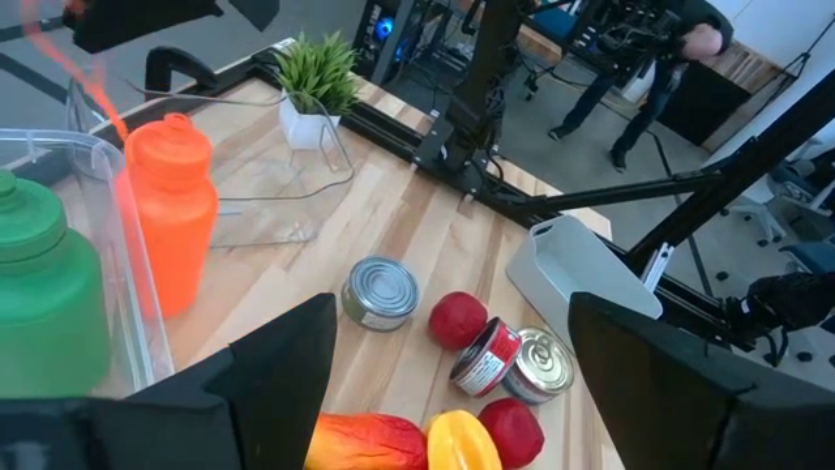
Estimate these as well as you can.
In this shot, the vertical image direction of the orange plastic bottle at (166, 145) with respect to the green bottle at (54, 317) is up.
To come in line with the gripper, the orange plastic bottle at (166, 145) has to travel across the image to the right.
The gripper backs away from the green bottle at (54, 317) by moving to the right.
